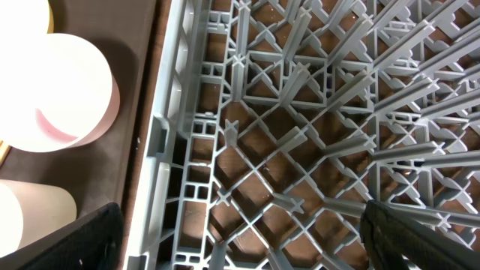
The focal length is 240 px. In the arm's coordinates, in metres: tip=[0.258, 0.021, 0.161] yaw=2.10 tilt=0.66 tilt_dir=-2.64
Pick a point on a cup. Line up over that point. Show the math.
Cup: at (31, 217)
Going straight down, the gripper lands at: (234, 203)
Gap right in the image ~ -0.156 m
Gap up in the image ~ -0.009 m
Image right, in the arm's axes = (cos(yaw), sin(yaw)) = (cos(2.10), sin(2.10)) = (-0.505, 0.863)
Image up, in the arm's axes = (-sin(yaw), cos(yaw)) = (-0.863, -0.505)
Move = gap right * image right + gap up * image up = -0.156 * (-0.505, 0.863) + (-0.009) * (-0.863, -0.505) = (0.087, -0.130) m
New position = tip + move = (0.258, 0.021) + (0.087, -0.130) = (0.345, -0.109) m
Length of the move = sqrt(0.087**2 + (-0.130)**2) = 0.156 m
Lined up before the move (within 0.02 m)? 0.156 >= 0.02, so no
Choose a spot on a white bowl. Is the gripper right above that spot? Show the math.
White bowl: at (61, 89)
Going straight down, the gripper lands at: (234, 203)
Gap right in the image ~ -0.196 m
Gap up in the image ~ 0.122 m
Image right, in the arm's axes = (cos(yaw), sin(yaw)) = (cos(2.10), sin(2.10)) = (-0.505, 0.863)
Image up, in the arm's axes = (-sin(yaw), cos(yaw)) = (-0.863, -0.505)
Move = gap right * image right + gap up * image up = -0.196 * (-0.505, 0.863) + 0.122 * (-0.863, -0.505) = (-0.006, -0.231) m
New position = tip + move = (0.258, 0.021) + (-0.006, -0.231) = (0.252, -0.210) m
Length of the move = sqrt((-0.006)**2 + (-0.231)**2) = 0.231 m
Lined up (within 0.02 m)? 0.231 >= 0.02, so no
